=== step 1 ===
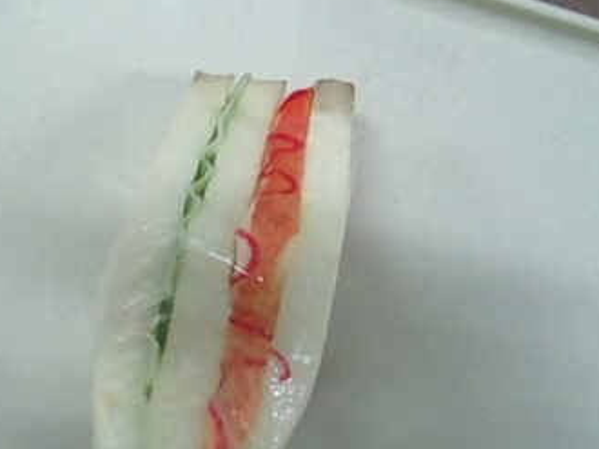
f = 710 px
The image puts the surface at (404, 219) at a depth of 24 cm.
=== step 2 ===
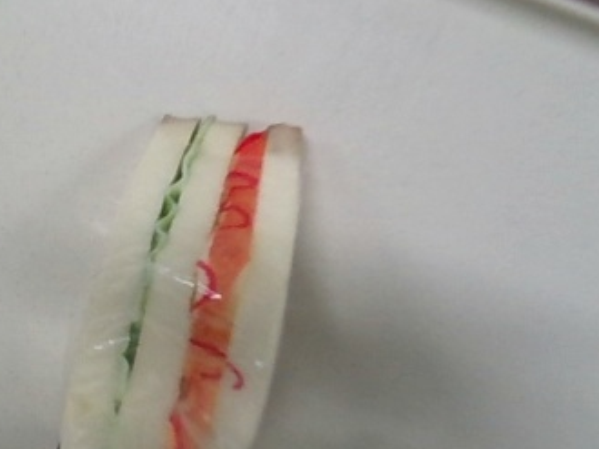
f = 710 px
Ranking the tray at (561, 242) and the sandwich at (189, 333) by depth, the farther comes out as the tray.
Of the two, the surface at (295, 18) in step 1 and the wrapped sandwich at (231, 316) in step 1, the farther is the surface at (295, 18) in step 1.
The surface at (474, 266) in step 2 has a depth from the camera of 24 cm.
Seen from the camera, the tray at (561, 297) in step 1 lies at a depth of 25 cm.
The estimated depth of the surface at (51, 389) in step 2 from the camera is 24 cm.
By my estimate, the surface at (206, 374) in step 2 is 16 cm from the camera.
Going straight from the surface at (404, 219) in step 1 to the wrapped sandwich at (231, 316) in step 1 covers 11 cm.
